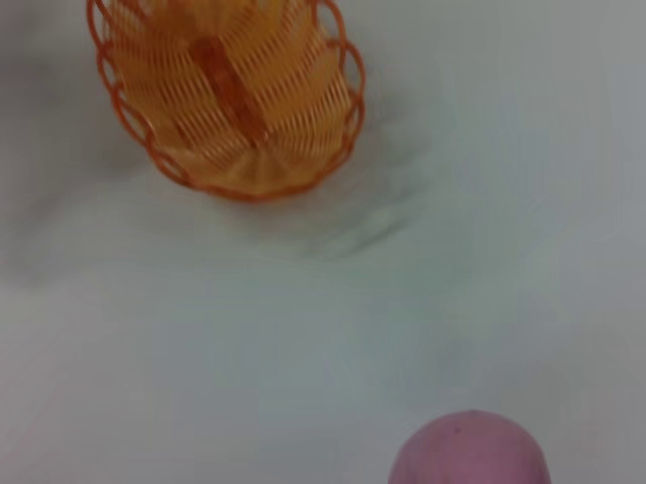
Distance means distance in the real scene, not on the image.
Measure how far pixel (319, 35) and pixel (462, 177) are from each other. Around 4.5 inches.
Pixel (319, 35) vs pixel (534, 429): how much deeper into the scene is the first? The gap is 1.8 inches.
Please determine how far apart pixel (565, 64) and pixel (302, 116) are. I get 6.6 inches.
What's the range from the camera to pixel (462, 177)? That's 13.7 inches.
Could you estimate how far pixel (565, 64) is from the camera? 14.9 inches from the camera.
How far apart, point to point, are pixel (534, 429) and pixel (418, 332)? Approximately 2.8 inches.
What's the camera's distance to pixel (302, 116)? About 13.6 inches.
